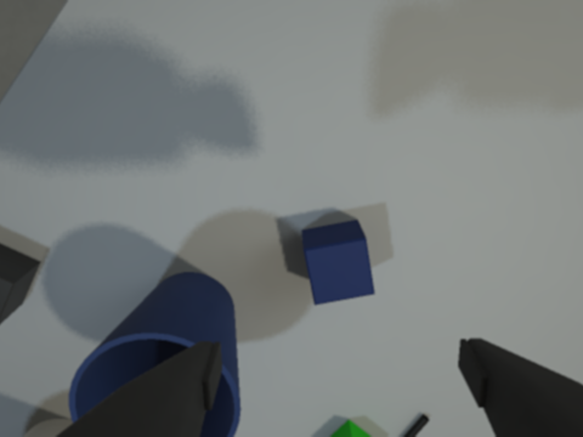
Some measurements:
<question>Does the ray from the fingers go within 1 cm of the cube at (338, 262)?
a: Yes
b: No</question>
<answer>b</answer>
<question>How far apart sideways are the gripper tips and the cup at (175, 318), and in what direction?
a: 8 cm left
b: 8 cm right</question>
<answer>a</answer>
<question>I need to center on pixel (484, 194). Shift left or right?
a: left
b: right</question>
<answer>b</answer>
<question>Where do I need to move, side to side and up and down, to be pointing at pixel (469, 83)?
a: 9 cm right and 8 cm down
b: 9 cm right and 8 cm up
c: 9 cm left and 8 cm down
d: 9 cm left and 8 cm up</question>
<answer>b</answer>
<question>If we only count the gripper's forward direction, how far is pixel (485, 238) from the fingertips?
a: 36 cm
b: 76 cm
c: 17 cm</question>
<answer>c</answer>
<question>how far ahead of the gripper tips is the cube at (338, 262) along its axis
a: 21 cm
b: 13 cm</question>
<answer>b</answer>
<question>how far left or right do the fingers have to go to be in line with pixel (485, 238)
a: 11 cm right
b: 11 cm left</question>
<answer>a</answer>
